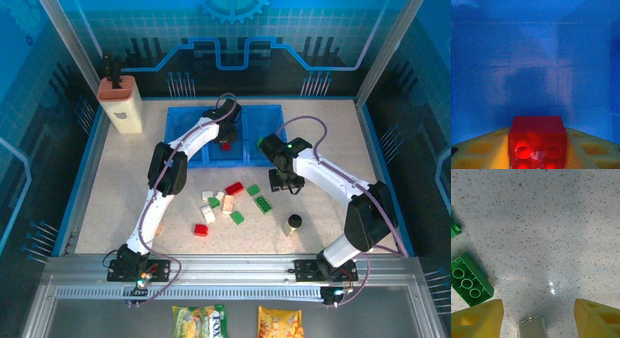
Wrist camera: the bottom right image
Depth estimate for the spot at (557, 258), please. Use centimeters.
About 19.7 cm
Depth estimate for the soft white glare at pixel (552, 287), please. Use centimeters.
About 21.0 cm
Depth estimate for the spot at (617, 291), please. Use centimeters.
About 23.3 cm
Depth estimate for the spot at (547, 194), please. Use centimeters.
About 16.9 cm
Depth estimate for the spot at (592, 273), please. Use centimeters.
About 21.4 cm
